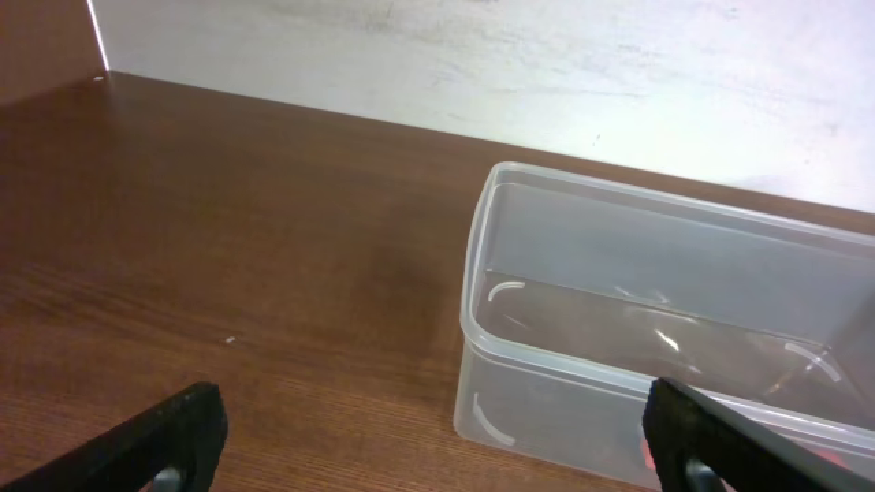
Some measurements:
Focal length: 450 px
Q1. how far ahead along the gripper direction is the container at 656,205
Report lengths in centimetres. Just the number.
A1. 24.2

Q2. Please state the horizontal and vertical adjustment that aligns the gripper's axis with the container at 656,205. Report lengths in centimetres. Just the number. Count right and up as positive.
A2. (+16.3, -4.6)

